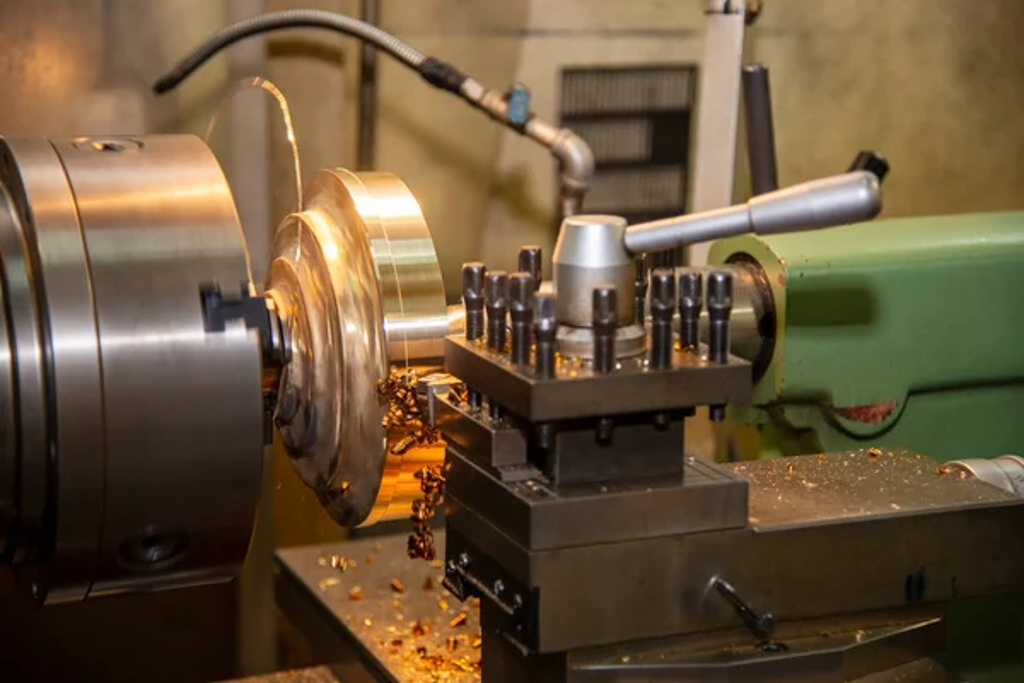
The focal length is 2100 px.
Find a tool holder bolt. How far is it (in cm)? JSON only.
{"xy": [661, 318], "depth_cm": 111.1}
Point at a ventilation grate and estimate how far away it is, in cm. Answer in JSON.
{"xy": [634, 135], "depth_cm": 208.1}
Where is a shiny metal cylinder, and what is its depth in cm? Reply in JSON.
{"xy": [355, 340], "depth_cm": 128.6}
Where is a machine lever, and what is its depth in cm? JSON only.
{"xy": [767, 212], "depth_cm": 109.1}
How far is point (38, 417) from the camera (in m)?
1.153
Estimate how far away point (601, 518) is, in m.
1.100
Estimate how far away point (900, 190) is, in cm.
224.7
